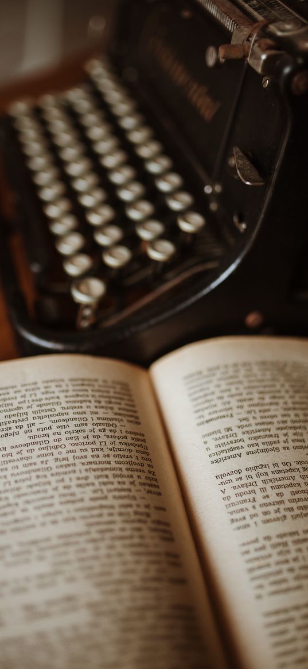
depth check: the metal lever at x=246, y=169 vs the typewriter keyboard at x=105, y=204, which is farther Probably the typewriter keyboard.
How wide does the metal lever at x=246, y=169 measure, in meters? Maybe 0.009 meters.
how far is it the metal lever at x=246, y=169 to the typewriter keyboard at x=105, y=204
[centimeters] It's about 13.2 centimeters.
